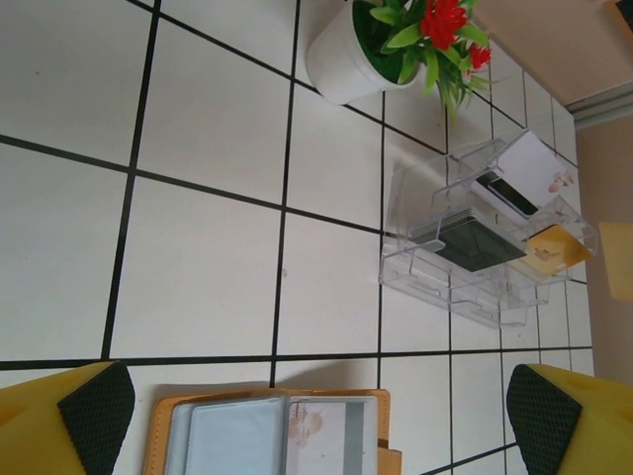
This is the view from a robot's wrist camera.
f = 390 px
Q1. So how far is the spot at (446, 331) from the spot at (566, 51)? Use centimeters. A rough figure will do.
A1. It comes to 50 cm.

Q2. Give me the depth of the spot at (547, 311). Use centimeters. A rough figure will do.
A2. Around 52 cm.

Q3. In the actual world, the spot at (351, 337) is how far from the spot at (185, 50)? Use centimeters. A rough figure will do.
A3. I'd say 23 cm.

Q4. What distance is the spot at (182, 87) from the camera at? Use centimeters. A rough figure will do.
A4. 24 cm.

Q5. Now determine: the spot at (566, 51) or the spot at (185, 50), which is farther from the camera?
A5. I'd go with the spot at (566, 51).

